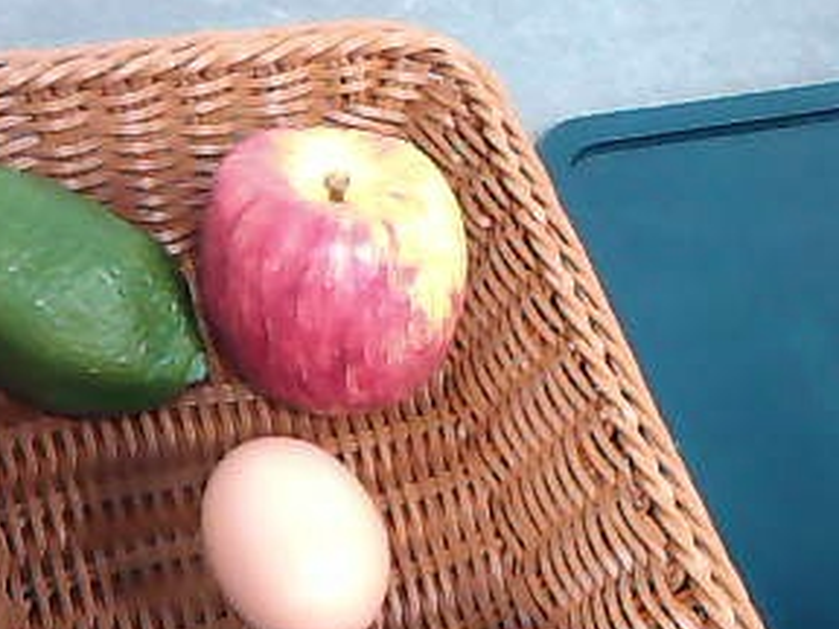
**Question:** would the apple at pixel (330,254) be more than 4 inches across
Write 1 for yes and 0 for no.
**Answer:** 0

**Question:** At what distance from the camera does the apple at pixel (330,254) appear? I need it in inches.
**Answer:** 12.8

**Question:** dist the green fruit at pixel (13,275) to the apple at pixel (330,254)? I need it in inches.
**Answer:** 3.0

